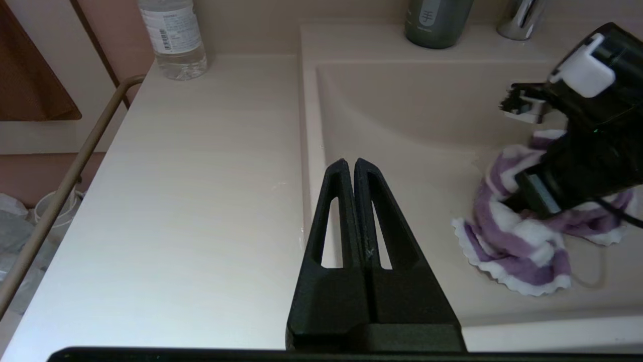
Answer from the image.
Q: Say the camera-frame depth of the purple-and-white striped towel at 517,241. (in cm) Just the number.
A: 34.4
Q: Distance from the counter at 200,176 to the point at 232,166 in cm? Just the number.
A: 3.6
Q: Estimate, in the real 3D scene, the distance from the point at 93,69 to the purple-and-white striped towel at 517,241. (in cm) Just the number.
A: 64.9
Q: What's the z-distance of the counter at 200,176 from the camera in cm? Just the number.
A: 35.5
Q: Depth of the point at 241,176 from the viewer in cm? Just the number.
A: 35.8
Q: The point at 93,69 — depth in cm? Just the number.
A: 51.8
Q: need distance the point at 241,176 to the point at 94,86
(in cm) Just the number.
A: 38.3
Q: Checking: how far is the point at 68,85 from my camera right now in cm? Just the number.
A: 53.9
